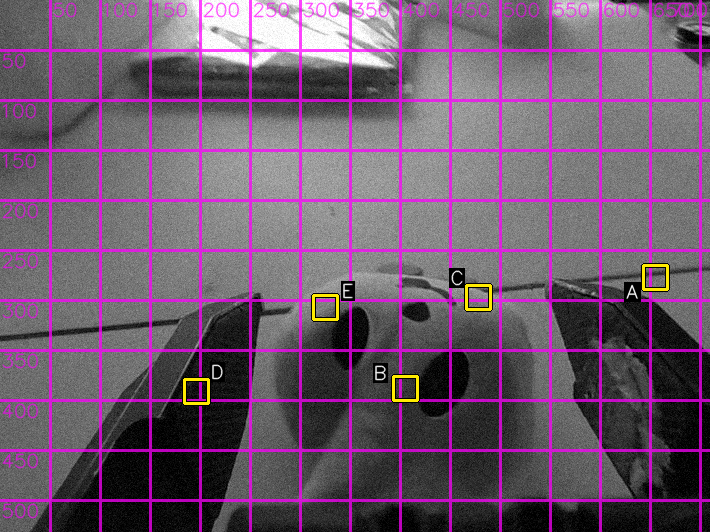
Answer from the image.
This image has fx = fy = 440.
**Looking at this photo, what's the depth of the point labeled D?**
6.8 centimeters

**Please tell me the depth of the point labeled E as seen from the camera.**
14.3 centimeters

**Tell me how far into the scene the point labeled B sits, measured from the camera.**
12.8 centimeters

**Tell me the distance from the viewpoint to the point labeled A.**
21.7 centimeters

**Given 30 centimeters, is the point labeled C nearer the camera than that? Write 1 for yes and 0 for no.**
1

